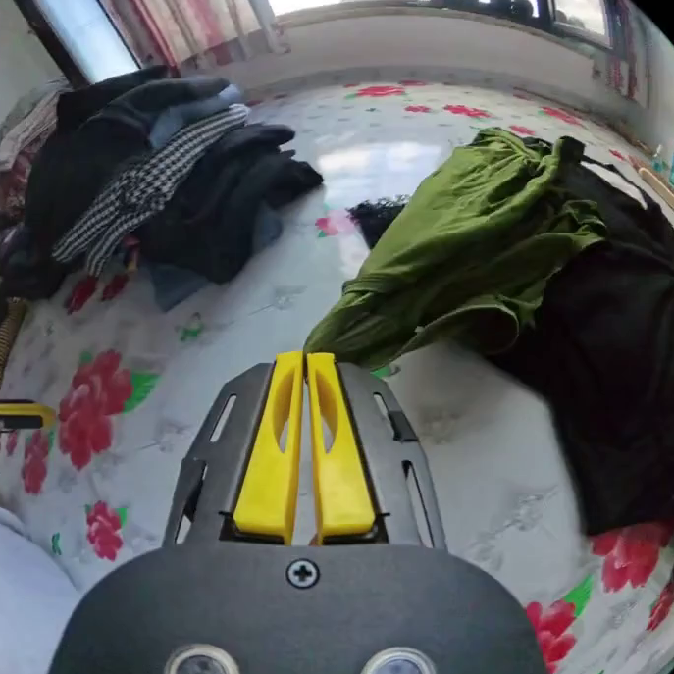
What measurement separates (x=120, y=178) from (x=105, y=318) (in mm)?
392

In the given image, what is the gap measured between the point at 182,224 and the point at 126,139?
17.3 centimetres

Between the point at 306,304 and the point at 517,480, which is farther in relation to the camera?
the point at 306,304

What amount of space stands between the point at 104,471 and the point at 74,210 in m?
0.51

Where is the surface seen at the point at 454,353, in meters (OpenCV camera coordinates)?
(0.171, 0.022, 0.385)

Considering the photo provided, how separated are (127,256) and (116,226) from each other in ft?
0.52

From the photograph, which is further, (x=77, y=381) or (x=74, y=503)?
(x=77, y=381)

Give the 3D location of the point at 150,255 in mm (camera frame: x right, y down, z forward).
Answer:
(-381, -180, 478)

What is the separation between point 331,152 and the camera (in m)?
0.75

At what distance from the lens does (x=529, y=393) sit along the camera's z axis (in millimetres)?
344

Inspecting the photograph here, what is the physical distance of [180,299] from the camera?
511 millimetres

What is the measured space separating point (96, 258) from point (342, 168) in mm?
655

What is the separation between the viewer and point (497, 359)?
369 mm

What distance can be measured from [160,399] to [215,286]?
0.808 ft

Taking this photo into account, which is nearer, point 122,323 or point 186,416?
point 186,416

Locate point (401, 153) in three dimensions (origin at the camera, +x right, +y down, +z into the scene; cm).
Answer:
(20.0, -52.2, 69.5)

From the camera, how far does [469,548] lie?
0.26 metres

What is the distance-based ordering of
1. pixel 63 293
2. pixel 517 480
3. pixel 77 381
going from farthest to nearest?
pixel 63 293, pixel 77 381, pixel 517 480

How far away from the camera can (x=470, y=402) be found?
349 mm

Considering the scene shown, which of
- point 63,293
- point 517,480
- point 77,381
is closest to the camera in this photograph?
point 517,480

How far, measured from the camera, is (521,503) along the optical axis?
0.28 meters

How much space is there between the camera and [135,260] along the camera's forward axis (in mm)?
514

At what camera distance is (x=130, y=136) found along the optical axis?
0.27m
